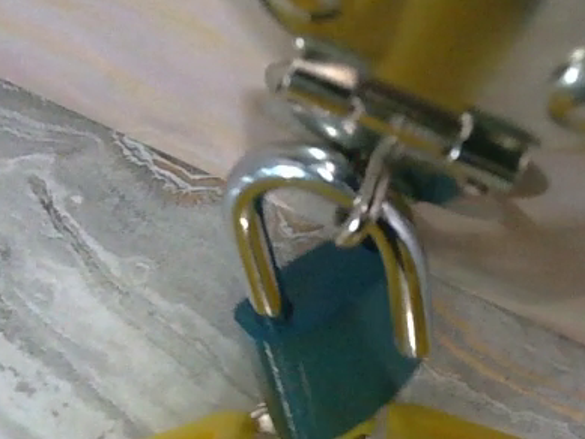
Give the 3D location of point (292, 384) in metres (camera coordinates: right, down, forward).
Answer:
(0.000, 0.021, 0.077)

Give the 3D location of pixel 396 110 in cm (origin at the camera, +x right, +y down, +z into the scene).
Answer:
(0.9, -1.0, 5.2)

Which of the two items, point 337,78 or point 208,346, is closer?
point 337,78

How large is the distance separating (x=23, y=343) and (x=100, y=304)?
1.4cm

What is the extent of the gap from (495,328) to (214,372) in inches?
1.94

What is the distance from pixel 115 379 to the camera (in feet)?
0.32

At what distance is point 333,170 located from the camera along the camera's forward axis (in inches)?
2.43

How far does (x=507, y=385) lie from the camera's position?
10.0 centimetres

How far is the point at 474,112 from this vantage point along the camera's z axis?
0.166ft

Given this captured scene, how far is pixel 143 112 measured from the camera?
92 mm

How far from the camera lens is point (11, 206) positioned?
103mm

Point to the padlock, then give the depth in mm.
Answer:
[327, 351], 77 mm

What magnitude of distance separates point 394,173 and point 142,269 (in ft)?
0.18

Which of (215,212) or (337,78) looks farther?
(215,212)

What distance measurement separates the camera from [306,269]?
0.08 m

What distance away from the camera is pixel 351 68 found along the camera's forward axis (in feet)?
0.17

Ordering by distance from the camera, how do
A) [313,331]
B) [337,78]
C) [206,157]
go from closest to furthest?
1. [337,78]
2. [313,331]
3. [206,157]
